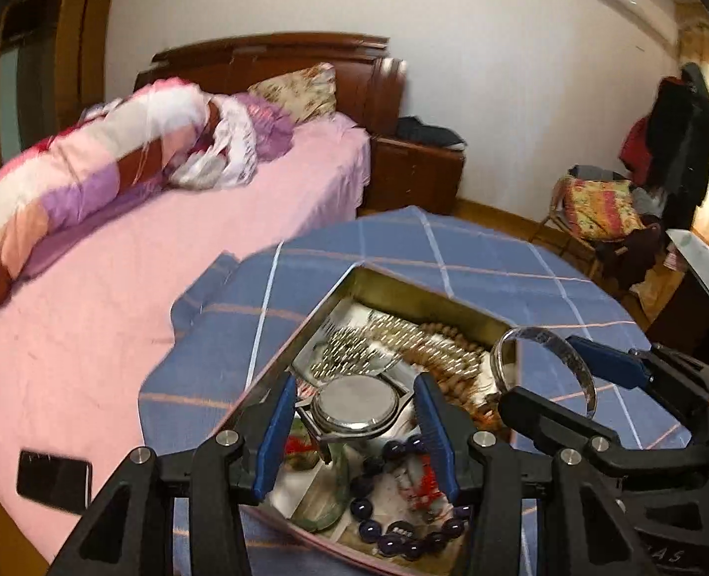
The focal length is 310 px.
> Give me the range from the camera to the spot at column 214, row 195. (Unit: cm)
74.1
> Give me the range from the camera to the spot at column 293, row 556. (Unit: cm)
11.0
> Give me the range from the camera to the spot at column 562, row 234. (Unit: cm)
150.6
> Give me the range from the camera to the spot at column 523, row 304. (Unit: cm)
31.1
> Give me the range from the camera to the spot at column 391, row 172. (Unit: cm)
158.1
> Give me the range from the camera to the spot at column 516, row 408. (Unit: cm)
10.1
